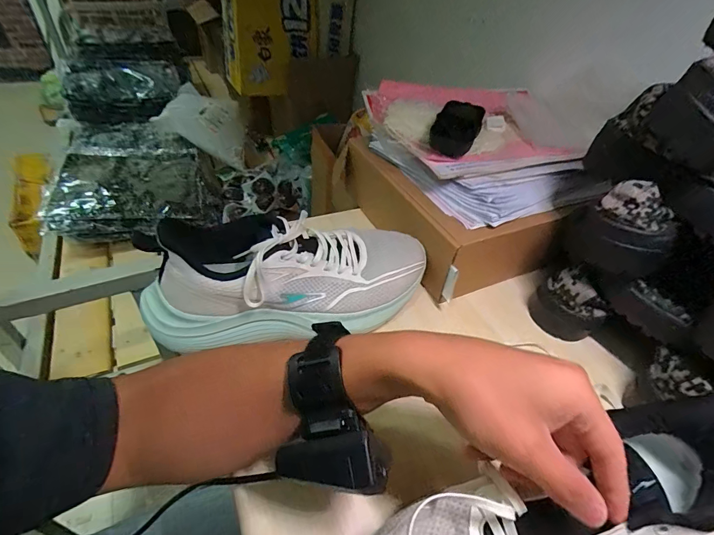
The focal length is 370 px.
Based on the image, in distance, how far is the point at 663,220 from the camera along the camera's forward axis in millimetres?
307

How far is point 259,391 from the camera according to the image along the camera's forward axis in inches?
9.62

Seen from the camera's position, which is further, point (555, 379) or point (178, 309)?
point (178, 309)

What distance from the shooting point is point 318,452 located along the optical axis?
23.0cm

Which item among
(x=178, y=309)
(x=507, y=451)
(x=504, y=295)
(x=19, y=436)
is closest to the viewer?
(x=507, y=451)

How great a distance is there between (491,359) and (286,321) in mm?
203

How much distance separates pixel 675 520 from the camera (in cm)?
19.8

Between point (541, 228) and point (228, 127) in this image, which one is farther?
point (228, 127)

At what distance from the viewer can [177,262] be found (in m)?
0.307

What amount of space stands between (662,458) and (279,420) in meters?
0.283

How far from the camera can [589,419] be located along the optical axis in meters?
0.198

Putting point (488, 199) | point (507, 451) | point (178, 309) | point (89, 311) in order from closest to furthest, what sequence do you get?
point (507, 451)
point (178, 309)
point (488, 199)
point (89, 311)

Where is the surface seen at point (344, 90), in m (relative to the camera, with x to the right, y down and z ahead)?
(-0.046, -0.637, 1.345)

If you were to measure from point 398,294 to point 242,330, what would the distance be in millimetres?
156

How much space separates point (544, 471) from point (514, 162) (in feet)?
1.202

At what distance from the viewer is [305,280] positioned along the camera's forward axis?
13.72 inches

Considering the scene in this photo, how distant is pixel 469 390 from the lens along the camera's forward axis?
0.199 metres

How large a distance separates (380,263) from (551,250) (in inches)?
9.47

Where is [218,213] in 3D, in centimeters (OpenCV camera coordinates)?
(-39.5, -15.5, 106.5)

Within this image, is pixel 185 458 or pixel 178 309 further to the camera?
pixel 178 309

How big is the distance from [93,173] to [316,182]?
577 millimetres

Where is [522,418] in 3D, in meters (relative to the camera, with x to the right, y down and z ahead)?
(0.086, 0.078, 0.193)

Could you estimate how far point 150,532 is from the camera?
0.425 m
